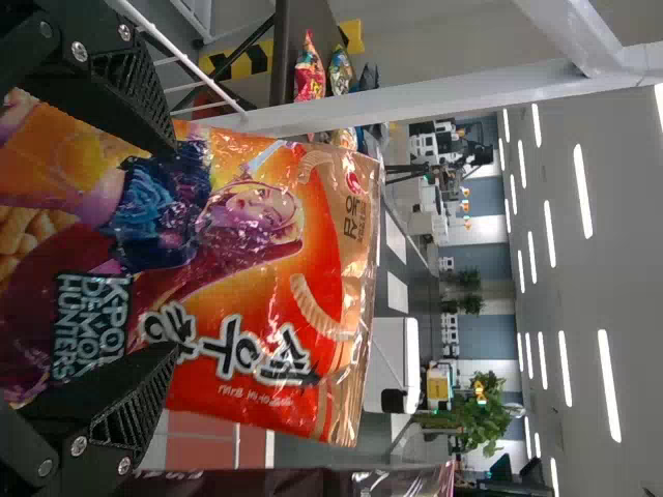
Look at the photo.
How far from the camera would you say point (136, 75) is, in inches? About 4.9 in
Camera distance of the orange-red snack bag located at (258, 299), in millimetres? About 205 mm
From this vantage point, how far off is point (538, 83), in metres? About 0.213 m
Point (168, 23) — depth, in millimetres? About 1757 mm
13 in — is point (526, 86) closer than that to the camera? Yes
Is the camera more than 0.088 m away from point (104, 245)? Yes
